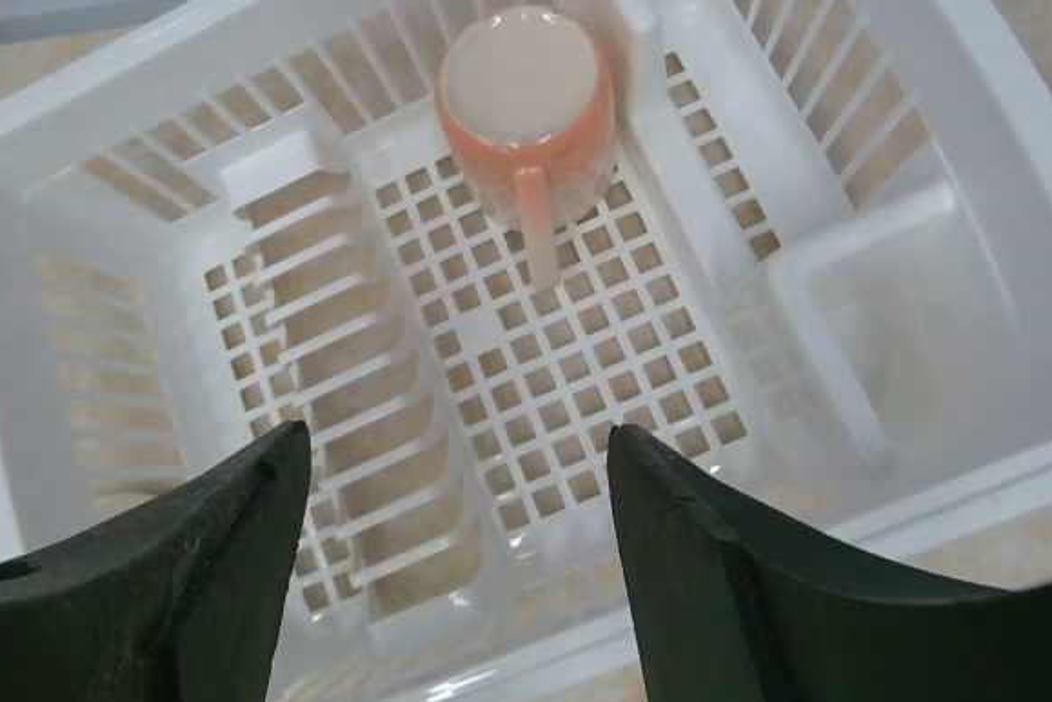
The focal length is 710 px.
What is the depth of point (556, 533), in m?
0.38
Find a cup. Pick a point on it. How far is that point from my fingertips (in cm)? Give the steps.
Where the fingertips would meet: pixel (459, 437), depth ≈ 14.9 cm
Cup: pixel (524, 80), depth ≈ 32.2 cm
Ahead = object depth - fingertip depth = 32.2 - 14.9 = 17.3 cm
Right of the fingertips ≈ 2.5 cm
Down from the fingertips ≈ -13.8 cm
Straight-line distance = √(ahead² + right² + down²) = √(17.3² + 2.5² + (-13.8)²) = 22.3 cm
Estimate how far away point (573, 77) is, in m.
0.32
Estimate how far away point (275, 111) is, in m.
0.37
